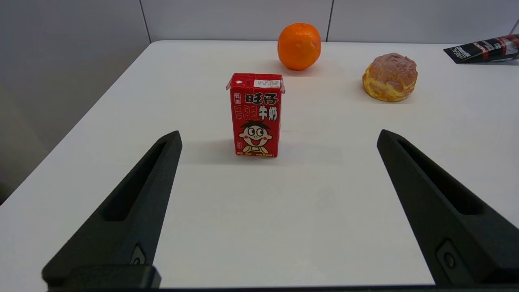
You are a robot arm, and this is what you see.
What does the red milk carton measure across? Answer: 4.9 cm
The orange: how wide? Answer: 7.3 cm
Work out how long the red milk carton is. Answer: 8.8 cm
